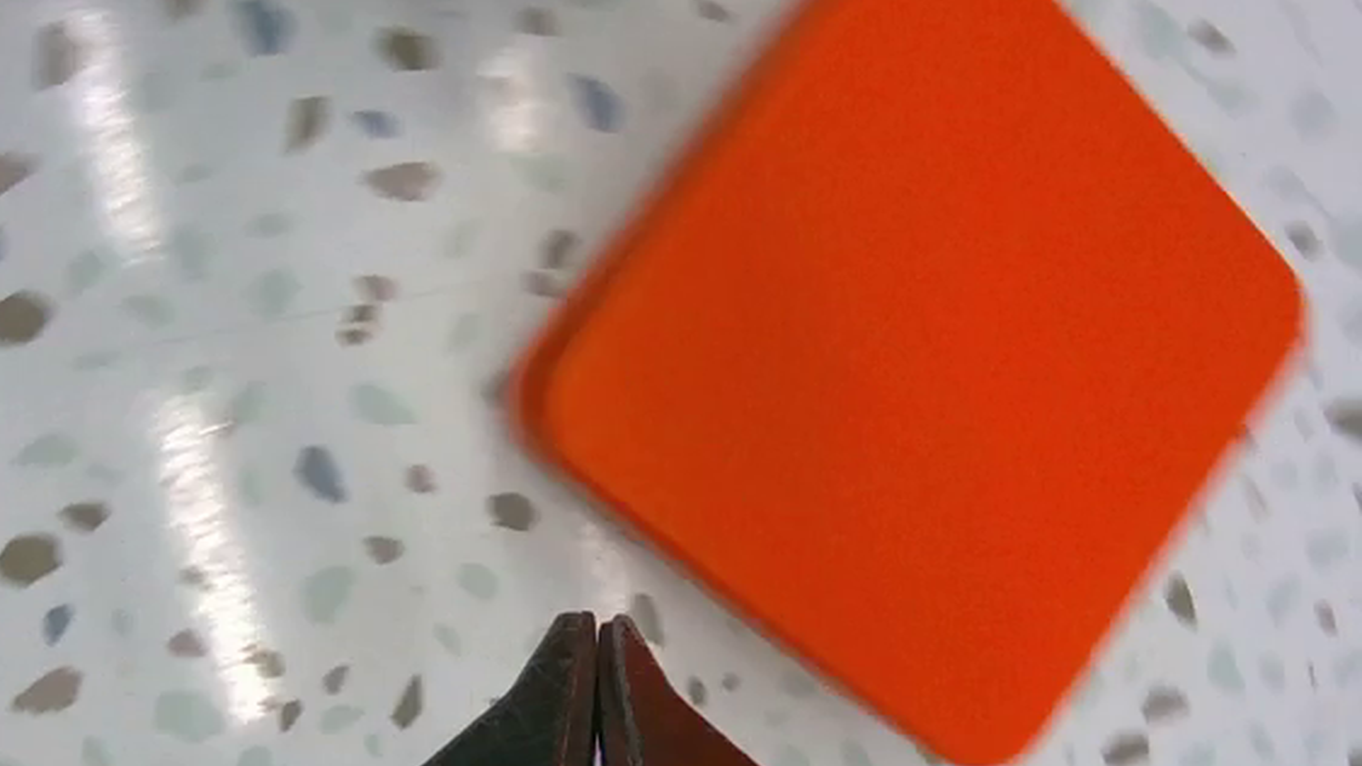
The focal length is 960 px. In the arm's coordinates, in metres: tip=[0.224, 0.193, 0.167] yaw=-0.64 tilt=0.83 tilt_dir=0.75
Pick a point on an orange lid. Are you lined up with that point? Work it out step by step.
Orange lid: pixel (934, 338)
Going straight down, the gripper lands at: (506, 538)
Gap right in the image ≈ 0.109 m
Gap up in the image ≈ 0.058 m
Image right, in the arm's axes = (cos(yaw), sin(yaw)) = (cos(-0.64), sin(-0.64)) = (0.802, -0.597)
Image up, in the arm's axes = (-sin(yaw), cos(yaw)) = (0.597, 0.802)
Move = gap right × image right + gap up × image up = 0.109 × (0.802, -0.597) + 0.058 × (0.597, 0.802) = (0.122, -0.019) m
Goal = tip + move = (0.224, 0.193) + (0.122, -0.019) = (0.346, 0.174) m
Distance to move = √(0.122² + (-0.019)²) = 0.123 m
Lined up (within 0.02 m)? 0.123 ≥ 0.02, so no
